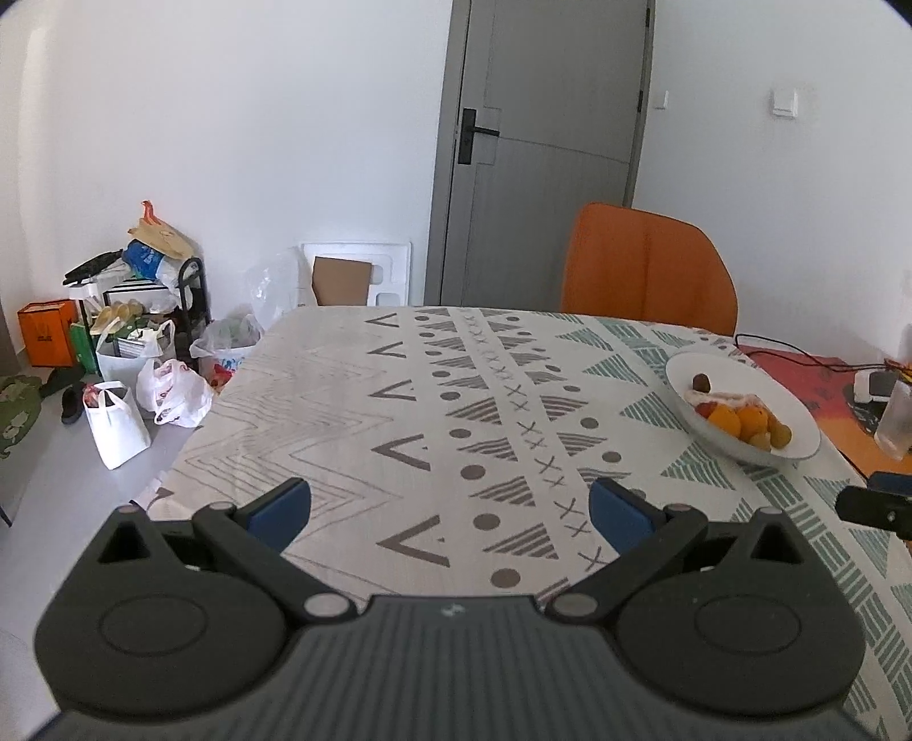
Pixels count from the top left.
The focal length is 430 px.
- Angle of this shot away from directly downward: 60°
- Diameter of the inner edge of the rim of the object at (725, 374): 0.192 m
